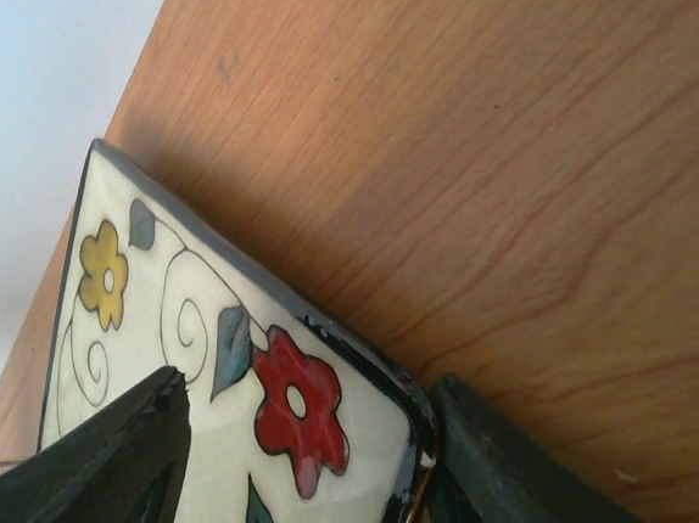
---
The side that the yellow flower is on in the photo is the left.
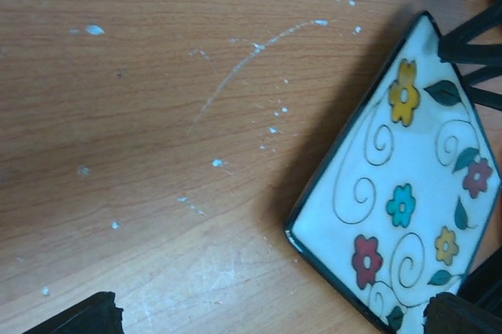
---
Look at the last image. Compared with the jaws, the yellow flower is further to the right in the image.
